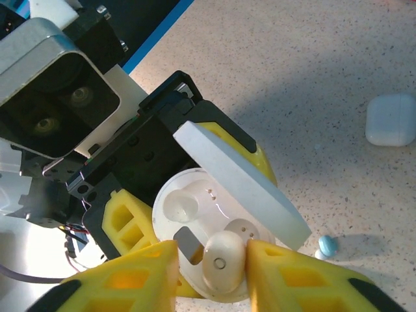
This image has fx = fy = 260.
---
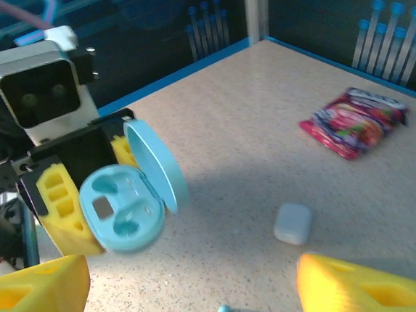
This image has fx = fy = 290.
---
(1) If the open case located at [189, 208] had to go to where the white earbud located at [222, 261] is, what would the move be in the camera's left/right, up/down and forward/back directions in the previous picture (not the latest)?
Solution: right: 1.3 cm, then down: 1.3 cm, then back: 2.4 cm
